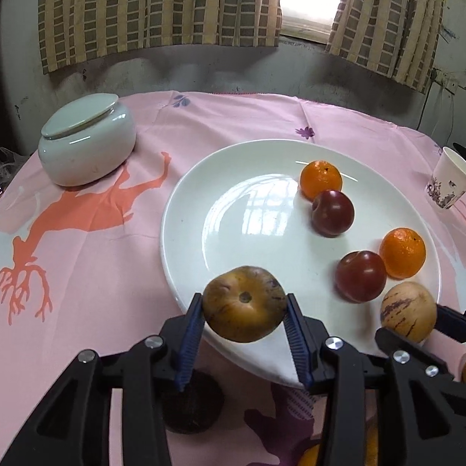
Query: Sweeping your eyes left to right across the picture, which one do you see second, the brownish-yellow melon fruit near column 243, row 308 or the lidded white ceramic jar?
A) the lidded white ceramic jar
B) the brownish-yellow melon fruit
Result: B
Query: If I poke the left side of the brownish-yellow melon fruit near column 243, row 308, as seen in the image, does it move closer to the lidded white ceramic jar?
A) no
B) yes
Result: A
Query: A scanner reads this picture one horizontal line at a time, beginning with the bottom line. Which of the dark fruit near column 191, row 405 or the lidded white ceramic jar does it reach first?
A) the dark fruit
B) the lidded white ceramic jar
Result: A
